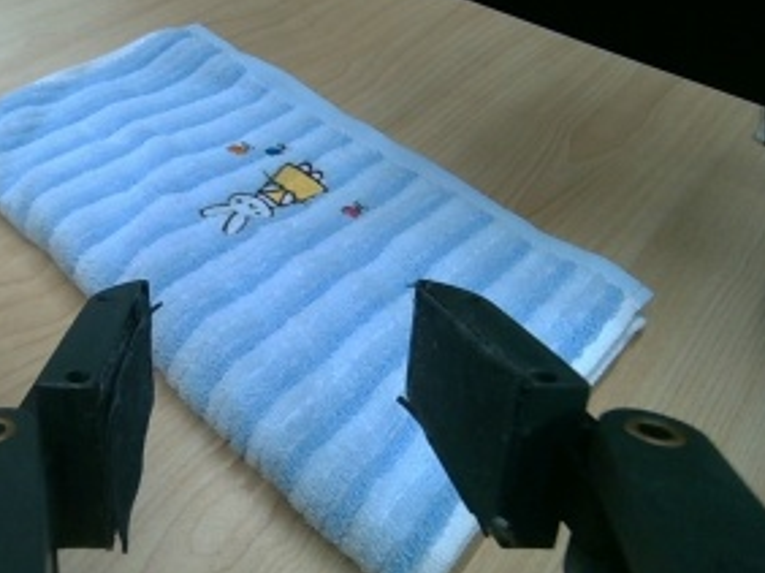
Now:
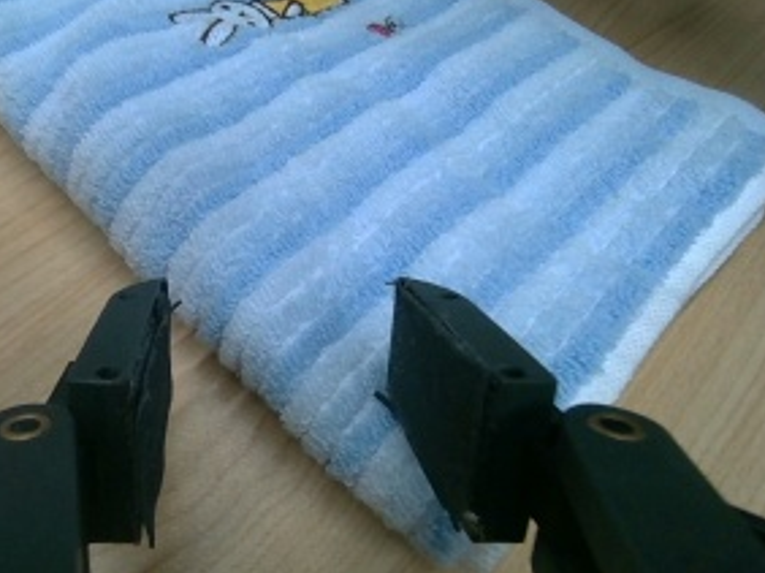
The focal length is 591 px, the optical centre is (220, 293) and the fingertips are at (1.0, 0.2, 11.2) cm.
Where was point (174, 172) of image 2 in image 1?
[210, 333]
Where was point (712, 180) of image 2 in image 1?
[581, 323]
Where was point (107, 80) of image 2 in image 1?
[161, 267]
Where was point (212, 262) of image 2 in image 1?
[238, 395]
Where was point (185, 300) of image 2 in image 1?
[220, 421]
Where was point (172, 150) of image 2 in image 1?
[208, 317]
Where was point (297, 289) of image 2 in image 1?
[294, 412]
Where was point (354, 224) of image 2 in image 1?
[333, 364]
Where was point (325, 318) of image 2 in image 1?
[313, 431]
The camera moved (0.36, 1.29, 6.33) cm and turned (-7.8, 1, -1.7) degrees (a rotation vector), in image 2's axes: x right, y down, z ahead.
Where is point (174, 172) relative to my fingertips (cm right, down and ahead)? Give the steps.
Match in image 1: (210, 333)
Lens distortion: small
Corrected for the turn = (210, 333) rotated by (7.8, -1, 1.7) degrees = (200, 252)
Parallax in y = 252 - 172 = 80 px
Pixels from centre = 252 - 293 = -41 px
Depth = (focal length × move down - pixels from centre × move ahead) / parallax = (591 × 1.29 - (-41) × 6.33) / 80 = (762.39 - (-259.53)) / 80 = 1021.92 / 80 = 12.8 cm
Right of the camera = (x - centre x) × depth / focal length = (174 - 220) × 12.8 / 591 = -1.0 cm
Down from the camera = (y - centre y) × depth / focal length = (172 - 293) × 12.8 / 591 = -2.6 cm
From the fingertips = (right, down, depth) - fingertips = (-1.0, -2.6, 12.8) - (1.0, 0.2, 11.2) = (-2.0, -2.8, 1.6) cm
Would the fingertips close on that exact spot? no
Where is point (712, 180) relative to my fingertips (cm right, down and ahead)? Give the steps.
Match in image 1: (581, 323)
Lens distortion: small
Corrected for the turn = (581, 323) rotated by (7.8, -1, 1.7) degrees = (568, 253)
Parallax in x = 568 - 712 = -144 px
Pixels from centre = 568 - 220 = 348 px
Depth = (focal length × move right - pixels from centre × move ahead) / parallax = (591 × 0.36 - 348 × 6.33) / (-144) = (212.76 - 2202.84) / (-144) = -1990.08 / (-144) = 13.8 cm
Right of the camera = (x - centre x) × depth / focal length = (712 - 220) × 13.8 / 591 = 11.5 cm
Down from the camera = (y - centre y) × depth / focal length = (180 - 293) × 13.8 / 591 = -2.6 cm
From the fingertips = (right, down, depth) - fingertips = (11.5, -2.6, 13.8) - (1.0, 0.2, 11.2) = (10.5, -2.8, 2.6) cm
Would the fingertips close on that exact spot? no
